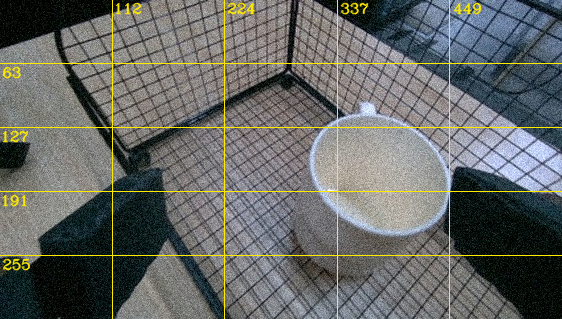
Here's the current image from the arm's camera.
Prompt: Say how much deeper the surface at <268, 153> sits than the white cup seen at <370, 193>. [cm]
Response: 4.1 cm

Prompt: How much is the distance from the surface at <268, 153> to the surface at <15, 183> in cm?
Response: 22.5 cm

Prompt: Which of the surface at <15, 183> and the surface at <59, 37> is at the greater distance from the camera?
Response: the surface at <15, 183>

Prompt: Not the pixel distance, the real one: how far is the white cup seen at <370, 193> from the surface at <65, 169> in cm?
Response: 27.3 cm

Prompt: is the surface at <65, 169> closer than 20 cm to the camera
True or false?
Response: false

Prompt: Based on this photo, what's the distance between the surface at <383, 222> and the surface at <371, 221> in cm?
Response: 1.1 cm

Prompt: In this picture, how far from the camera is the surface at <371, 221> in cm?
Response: 23.9 cm

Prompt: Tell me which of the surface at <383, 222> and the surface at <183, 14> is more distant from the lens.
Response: the surface at <183, 14>

